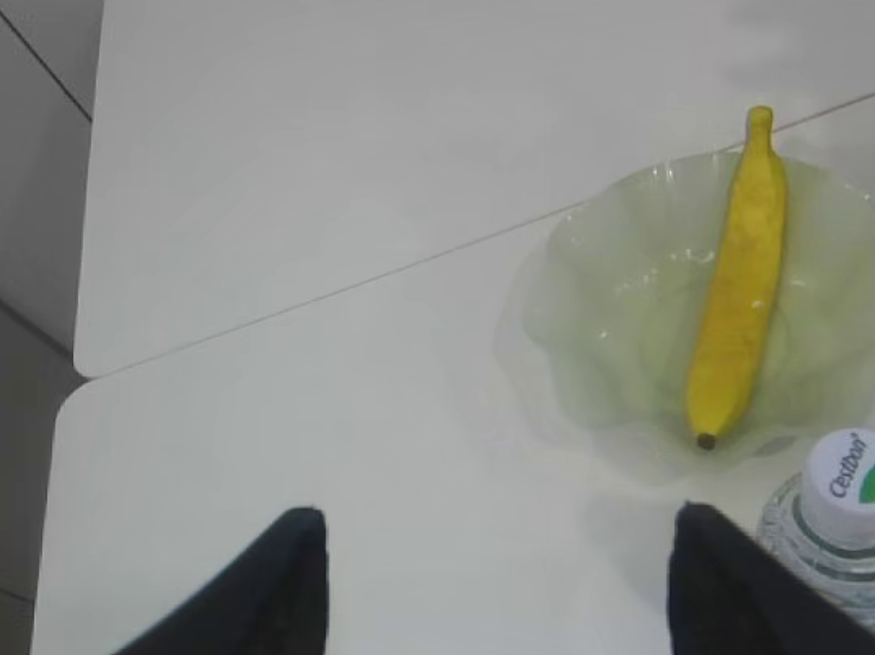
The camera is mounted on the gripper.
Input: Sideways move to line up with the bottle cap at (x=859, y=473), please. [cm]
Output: About 11.8 cm to the right.
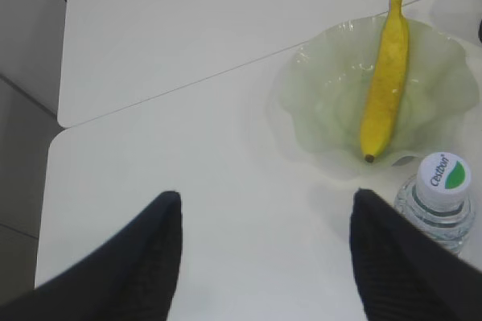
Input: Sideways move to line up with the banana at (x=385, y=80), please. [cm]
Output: About 14.9 cm to the right.
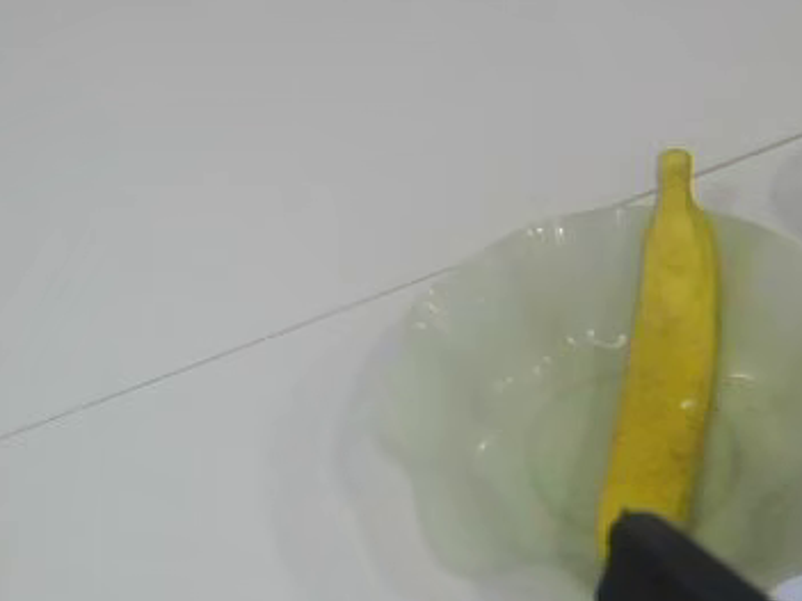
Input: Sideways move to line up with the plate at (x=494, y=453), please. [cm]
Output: About 10.5 cm to the right.
